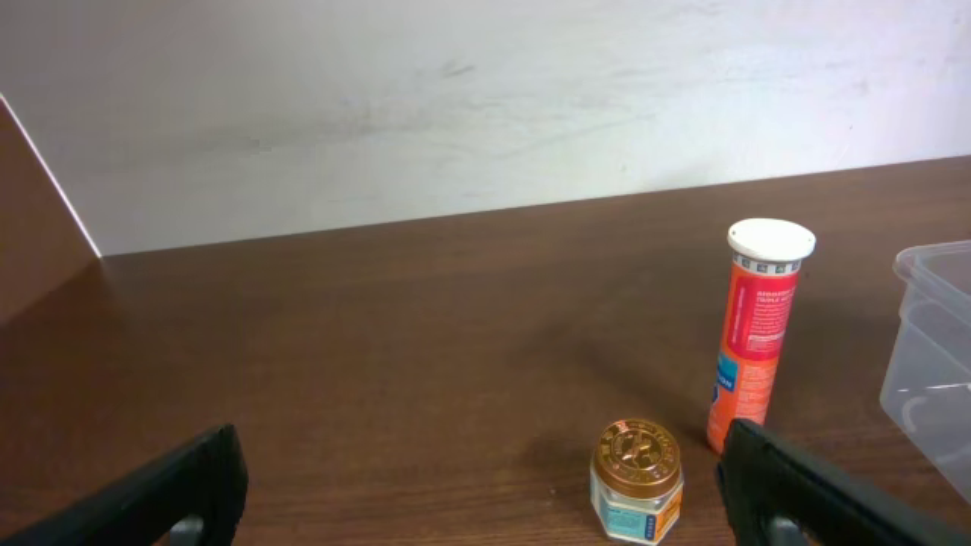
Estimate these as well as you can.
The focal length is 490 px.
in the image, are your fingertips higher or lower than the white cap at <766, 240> lower
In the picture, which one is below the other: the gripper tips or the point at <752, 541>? the point at <752, 541>
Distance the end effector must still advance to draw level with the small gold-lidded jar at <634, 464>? 90mm
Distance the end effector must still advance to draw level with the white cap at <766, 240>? 134mm
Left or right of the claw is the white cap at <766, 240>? right
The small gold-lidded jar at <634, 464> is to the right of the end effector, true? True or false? true
